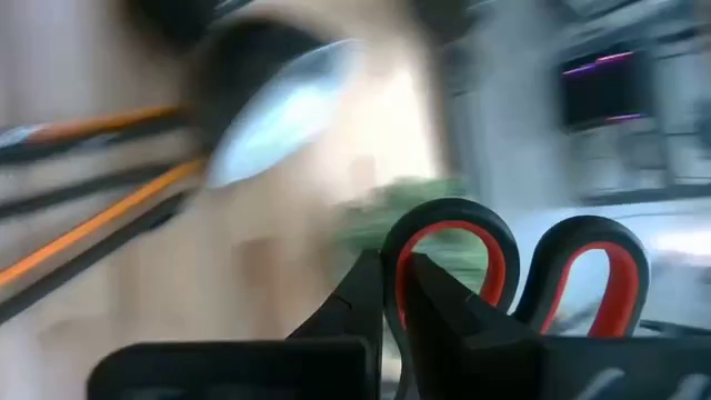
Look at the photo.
The photo places pixel <614, 117> at a depth of 211.1 centimetres.
Measured in 3D, the distance from pixel <439, 273> to pixel <420, 152> is 34.6 centimetres.
distance from pixel <66, 30> to pixel <321, 197> is roughly 21.5 centimetres
